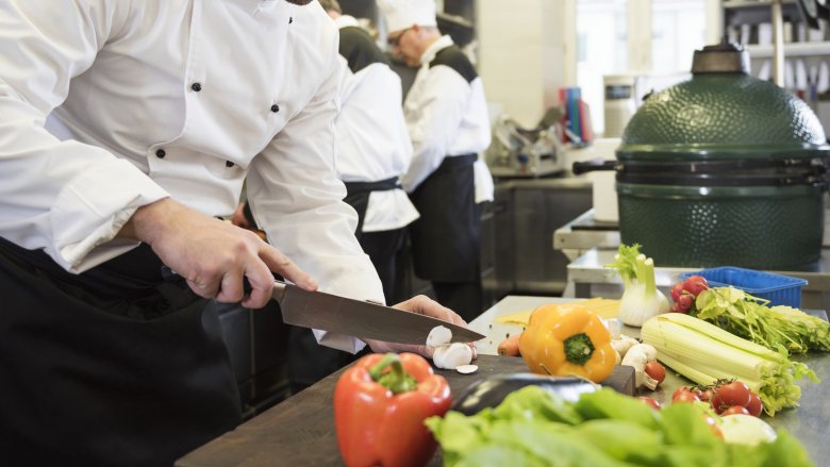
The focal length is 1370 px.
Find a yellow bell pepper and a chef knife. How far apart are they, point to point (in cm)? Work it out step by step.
Yellow bell pepper: pixel (567, 343), depth ≈ 133.8 cm
Chef knife: pixel (359, 317), depth ≈ 136.3 cm
Offset in the image plane ≈ 20.6 cm
Depth offset = 136.3 - 133.8 = 2.5 cm
Total distance = sqrt(offset in the image plane^2 + depth offset^2) = sqrt(20.6^2 + 2.5^2) = 20.8 cm
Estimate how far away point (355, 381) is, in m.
1.13
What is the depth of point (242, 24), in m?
1.46
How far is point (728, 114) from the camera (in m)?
1.86
